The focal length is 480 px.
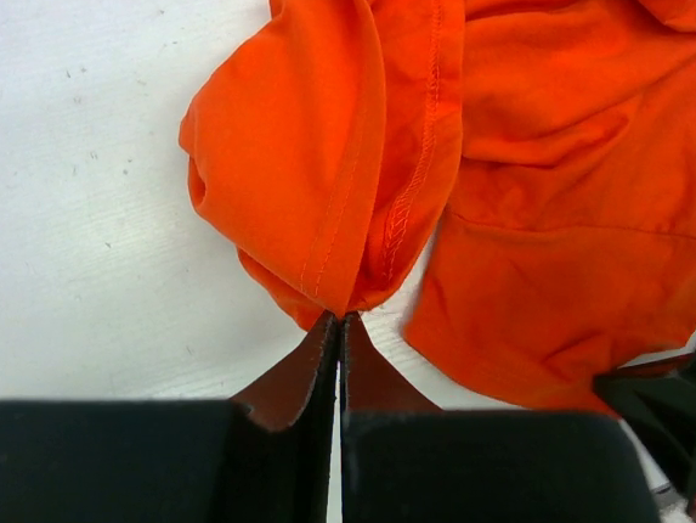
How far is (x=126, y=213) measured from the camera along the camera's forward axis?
0.849 ft

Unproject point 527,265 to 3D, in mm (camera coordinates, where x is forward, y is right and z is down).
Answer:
(282, 109, 3)

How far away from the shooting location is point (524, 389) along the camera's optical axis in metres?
0.280

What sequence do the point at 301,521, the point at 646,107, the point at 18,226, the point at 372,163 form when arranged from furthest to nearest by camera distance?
the point at 646,107 → the point at 18,226 → the point at 372,163 → the point at 301,521

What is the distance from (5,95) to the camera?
25.1 cm

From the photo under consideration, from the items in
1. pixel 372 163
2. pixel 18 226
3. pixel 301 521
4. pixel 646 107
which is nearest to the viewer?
pixel 301 521

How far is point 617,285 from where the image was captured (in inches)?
11.42

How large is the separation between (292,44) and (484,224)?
0.476 ft

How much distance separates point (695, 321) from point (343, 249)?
10.34 inches

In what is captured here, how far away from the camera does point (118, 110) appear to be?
0.257 m

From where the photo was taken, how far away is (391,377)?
9.5cm

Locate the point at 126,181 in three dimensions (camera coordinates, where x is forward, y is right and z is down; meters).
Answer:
(0.259, -0.120, -0.043)

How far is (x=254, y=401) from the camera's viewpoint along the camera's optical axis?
0.080 m

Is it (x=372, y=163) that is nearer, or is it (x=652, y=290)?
(x=372, y=163)

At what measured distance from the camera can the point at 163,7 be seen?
259mm

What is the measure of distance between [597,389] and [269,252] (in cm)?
22.1

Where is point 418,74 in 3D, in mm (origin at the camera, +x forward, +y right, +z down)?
(212, 32, -84)

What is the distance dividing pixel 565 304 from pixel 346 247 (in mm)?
186

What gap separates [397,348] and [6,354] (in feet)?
0.693

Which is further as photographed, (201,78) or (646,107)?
(646,107)

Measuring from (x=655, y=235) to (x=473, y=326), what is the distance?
134 mm

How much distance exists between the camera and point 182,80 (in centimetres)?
26.1
